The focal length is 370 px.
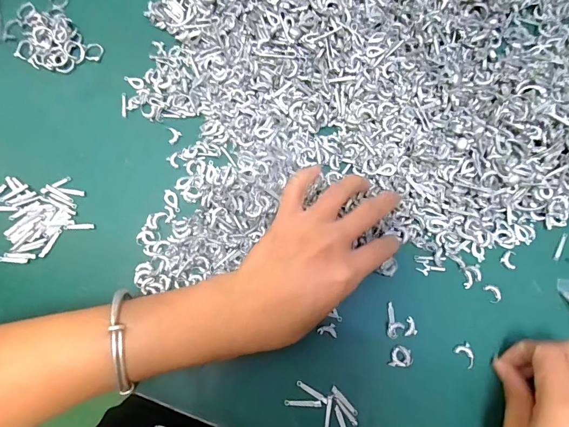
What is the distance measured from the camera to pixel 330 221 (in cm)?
23.9

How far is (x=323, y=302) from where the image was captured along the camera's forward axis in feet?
0.733

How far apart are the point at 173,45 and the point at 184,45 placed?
14 mm

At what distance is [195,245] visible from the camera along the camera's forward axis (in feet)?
0.947

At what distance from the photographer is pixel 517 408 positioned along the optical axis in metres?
0.244

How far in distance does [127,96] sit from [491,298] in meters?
0.342

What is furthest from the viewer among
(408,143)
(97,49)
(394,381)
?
(97,49)

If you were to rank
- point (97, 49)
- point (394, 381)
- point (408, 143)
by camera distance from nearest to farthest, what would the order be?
point (394, 381) < point (408, 143) < point (97, 49)

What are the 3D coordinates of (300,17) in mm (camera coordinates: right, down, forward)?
(13, -166, 317)

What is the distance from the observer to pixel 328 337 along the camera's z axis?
279 mm

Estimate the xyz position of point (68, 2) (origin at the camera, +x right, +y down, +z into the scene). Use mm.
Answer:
(-201, -196, 347)

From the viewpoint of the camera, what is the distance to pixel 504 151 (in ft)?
0.976

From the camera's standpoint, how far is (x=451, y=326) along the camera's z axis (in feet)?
0.927

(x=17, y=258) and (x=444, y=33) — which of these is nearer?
(x=17, y=258)

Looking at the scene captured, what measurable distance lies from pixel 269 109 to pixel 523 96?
206mm

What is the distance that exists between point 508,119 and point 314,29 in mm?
175

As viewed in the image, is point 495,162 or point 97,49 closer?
point 495,162

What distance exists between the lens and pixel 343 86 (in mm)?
311

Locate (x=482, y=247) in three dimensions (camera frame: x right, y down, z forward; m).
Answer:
(0.157, 0.027, 0.295)

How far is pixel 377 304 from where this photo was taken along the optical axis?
28.4cm

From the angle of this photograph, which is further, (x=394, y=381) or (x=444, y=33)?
(x=444, y=33)

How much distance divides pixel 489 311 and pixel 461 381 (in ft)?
0.187

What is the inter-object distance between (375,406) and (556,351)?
124mm
